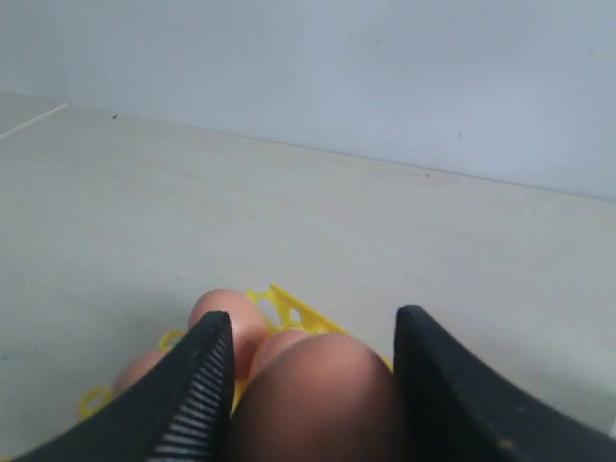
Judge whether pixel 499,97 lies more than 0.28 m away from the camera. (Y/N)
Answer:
Y
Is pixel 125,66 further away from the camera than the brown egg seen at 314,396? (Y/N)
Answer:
Y
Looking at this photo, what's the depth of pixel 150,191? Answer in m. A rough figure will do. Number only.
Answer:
0.51
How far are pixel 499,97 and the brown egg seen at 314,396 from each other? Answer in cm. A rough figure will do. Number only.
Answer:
38
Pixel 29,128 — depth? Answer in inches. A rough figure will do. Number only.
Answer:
27
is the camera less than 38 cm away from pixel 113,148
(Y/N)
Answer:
N
